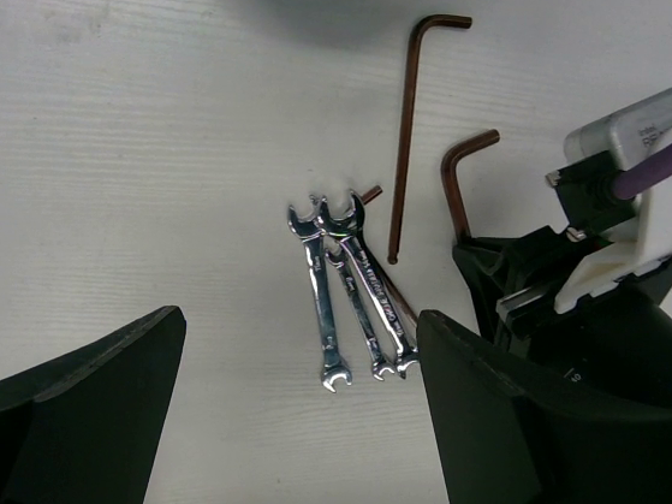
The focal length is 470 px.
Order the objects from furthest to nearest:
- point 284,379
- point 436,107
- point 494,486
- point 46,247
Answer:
point 284,379
point 436,107
point 46,247
point 494,486

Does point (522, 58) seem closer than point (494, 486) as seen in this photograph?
No

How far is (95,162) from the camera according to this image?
24.1 centimetres

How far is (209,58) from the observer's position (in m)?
0.240

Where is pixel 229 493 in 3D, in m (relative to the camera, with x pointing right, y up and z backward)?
(-0.077, -0.173, -0.327)

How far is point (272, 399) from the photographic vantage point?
12.29 inches

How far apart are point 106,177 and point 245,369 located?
0.470ft

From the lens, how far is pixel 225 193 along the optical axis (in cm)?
26.3

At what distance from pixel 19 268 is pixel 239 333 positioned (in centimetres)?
12.8

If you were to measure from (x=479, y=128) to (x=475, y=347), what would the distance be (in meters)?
0.214

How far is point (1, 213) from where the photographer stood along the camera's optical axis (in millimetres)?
237

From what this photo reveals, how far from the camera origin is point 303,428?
32.6 cm

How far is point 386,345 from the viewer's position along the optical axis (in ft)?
1.051

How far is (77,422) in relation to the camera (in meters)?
0.083

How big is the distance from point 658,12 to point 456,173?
0.516 ft

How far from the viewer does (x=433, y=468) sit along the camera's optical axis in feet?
1.207

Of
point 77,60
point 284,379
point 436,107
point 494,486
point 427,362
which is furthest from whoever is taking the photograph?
point 284,379

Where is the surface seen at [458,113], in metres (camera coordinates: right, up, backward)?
(0.073, 0.082, -0.284)

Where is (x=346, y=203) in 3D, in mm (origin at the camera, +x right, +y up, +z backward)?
(6, 29, -282)

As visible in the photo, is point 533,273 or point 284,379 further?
point 284,379

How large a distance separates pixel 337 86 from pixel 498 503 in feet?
0.736

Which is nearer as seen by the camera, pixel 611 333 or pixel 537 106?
pixel 611 333

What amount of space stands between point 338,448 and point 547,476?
29.4cm
